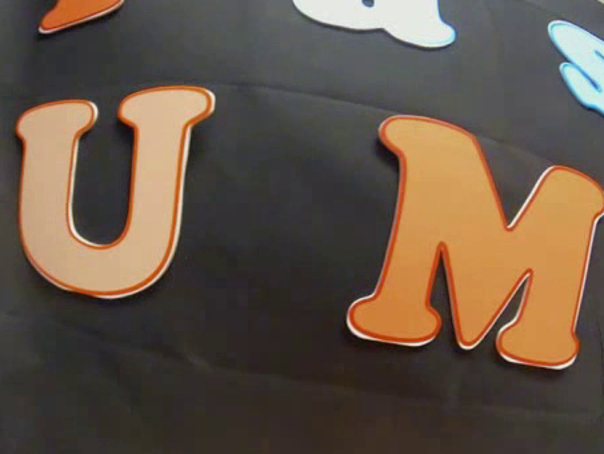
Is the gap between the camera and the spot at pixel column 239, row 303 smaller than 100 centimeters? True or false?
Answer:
true
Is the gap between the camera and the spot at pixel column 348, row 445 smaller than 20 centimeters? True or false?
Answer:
false
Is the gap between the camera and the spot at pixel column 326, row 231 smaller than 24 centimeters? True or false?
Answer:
false
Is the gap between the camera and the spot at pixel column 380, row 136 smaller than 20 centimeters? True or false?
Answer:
false
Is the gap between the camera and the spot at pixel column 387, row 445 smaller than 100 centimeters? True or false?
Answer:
true
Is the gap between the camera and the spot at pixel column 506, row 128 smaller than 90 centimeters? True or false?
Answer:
true
